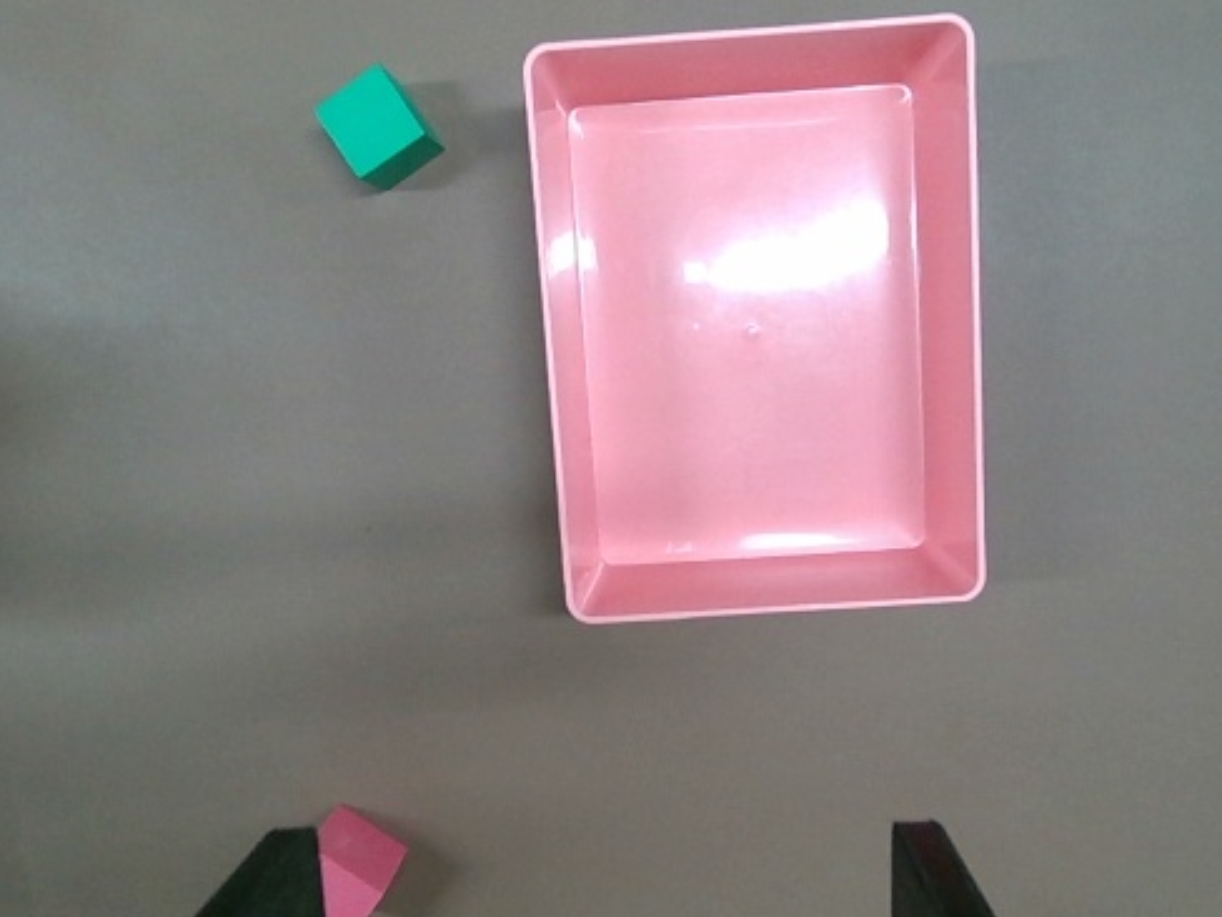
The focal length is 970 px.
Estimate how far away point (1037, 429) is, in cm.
63.1
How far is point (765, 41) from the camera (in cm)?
51.9
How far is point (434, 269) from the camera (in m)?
0.624
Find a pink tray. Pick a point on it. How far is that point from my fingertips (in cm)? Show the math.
Where the fingertips would meet: pixel (608, 838), depth: about 16.4 cm
Pink tray: pixel (950, 329), depth: about 57.3 cm
Forward = object depth - fingertip depth = 57.3 - 16.4 = 40.9 cm
Right of the fingertips: about 17.5 cm
Down from the fingertips: about -15.2 cm
Straight-line distance = sqrt(forward^2 + right^2 + down^2) = sqrt(40.9^2 + 17.5^2 + (-15.2)^2) = 47.0 cm
